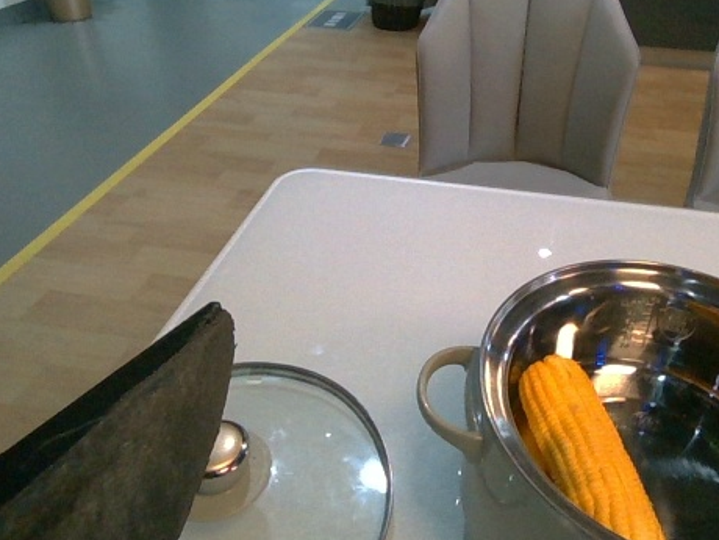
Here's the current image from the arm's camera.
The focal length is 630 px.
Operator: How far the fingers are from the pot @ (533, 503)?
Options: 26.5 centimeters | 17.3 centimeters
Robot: 26.5 centimeters
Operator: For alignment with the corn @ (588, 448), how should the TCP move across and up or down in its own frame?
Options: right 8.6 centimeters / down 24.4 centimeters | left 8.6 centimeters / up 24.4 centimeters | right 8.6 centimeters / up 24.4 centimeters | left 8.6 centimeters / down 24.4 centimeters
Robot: right 8.6 centimeters / down 24.4 centimeters
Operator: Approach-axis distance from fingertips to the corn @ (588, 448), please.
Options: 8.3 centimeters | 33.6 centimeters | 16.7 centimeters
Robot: 16.7 centimeters
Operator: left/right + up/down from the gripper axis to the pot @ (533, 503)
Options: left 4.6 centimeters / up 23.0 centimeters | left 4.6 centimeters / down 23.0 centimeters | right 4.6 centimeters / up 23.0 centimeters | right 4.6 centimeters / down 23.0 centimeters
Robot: right 4.6 centimeters / down 23.0 centimeters
